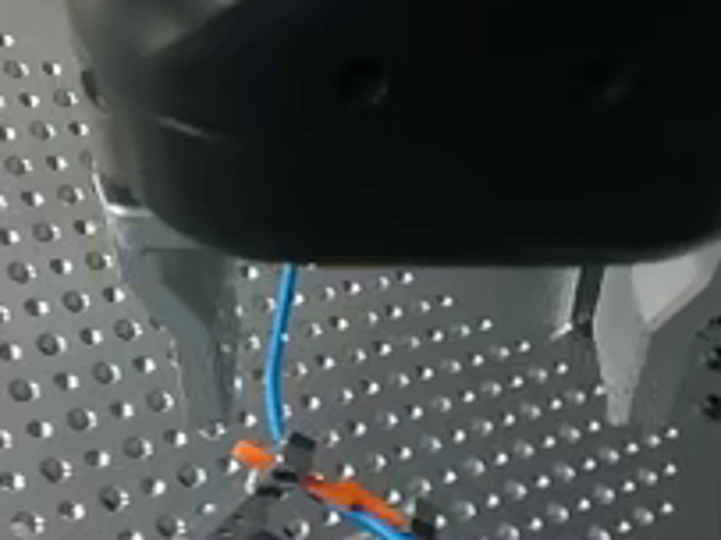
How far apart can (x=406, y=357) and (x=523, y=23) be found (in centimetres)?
35.3

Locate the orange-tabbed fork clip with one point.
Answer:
[317,481]

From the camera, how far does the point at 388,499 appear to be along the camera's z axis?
0.39 m

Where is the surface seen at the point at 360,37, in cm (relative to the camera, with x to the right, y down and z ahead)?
(0.0, -1.6, 7.7)

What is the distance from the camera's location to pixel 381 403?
40.8 centimetres

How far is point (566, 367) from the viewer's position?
0.47 metres

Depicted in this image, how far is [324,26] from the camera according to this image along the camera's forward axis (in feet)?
0.25

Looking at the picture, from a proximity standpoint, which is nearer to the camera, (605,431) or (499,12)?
(499,12)

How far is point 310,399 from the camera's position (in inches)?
15.53

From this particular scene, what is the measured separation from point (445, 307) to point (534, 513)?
93 mm

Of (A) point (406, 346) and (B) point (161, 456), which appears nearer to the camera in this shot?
(B) point (161, 456)

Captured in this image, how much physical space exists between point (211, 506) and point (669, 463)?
216mm

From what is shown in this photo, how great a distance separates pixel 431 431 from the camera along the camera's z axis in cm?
41.1

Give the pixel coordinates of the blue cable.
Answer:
(278, 349)

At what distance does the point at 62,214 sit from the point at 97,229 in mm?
13

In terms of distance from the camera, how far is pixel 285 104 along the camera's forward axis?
8.2 centimetres

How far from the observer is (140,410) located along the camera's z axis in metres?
0.36

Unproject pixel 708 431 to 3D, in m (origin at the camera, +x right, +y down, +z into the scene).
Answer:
(0.158, 0.073, 0.488)

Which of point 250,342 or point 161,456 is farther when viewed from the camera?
point 250,342
